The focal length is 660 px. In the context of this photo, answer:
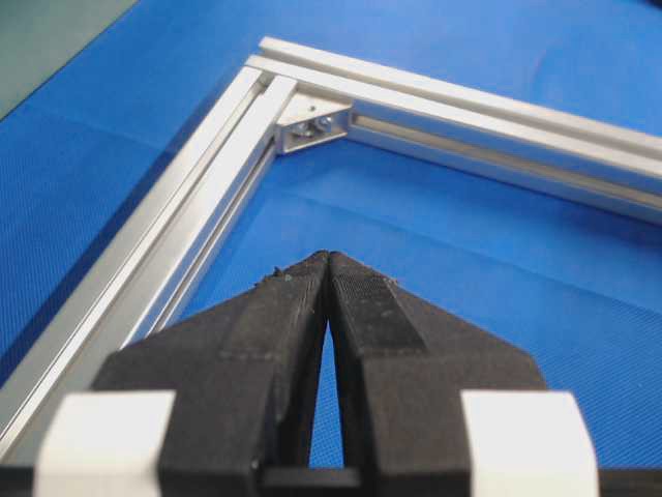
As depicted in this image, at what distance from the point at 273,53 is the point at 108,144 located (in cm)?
9.4

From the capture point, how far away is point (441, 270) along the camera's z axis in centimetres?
28.0

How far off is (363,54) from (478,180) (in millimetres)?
115

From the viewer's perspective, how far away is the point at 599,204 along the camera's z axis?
0.308 m

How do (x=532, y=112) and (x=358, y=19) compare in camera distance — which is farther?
(x=358, y=19)

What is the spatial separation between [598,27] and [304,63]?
215mm

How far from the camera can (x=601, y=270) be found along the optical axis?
286 mm

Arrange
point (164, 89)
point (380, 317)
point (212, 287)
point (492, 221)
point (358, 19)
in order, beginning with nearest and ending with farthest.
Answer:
1. point (380, 317)
2. point (212, 287)
3. point (492, 221)
4. point (164, 89)
5. point (358, 19)

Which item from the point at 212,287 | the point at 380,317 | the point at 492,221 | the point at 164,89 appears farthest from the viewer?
the point at 164,89

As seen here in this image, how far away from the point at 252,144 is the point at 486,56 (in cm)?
17.8

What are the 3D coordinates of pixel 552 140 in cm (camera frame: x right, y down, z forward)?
(10.6, -4.7, 29.9)

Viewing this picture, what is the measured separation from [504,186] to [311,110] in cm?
9.9

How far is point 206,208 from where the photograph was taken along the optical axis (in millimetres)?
265

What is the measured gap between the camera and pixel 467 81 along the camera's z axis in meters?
0.373

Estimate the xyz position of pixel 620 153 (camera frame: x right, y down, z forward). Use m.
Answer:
(0.136, -0.041, 0.297)

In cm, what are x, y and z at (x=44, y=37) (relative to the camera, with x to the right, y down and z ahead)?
(-15.5, -11.7, 37.2)

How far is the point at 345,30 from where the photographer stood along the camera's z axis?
399 millimetres

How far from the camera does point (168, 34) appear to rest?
0.384 meters

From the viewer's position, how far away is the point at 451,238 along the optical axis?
292 mm

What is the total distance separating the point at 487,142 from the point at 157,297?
0.167m

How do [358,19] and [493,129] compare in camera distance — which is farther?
[358,19]

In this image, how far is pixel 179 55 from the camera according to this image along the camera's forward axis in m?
0.371

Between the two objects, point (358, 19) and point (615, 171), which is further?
point (358, 19)
